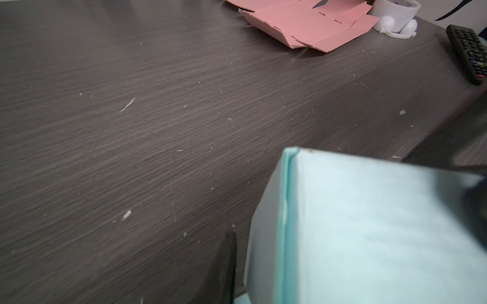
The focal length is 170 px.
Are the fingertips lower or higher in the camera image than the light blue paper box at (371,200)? lower
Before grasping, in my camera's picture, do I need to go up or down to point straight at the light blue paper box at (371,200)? up
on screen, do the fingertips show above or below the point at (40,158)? below
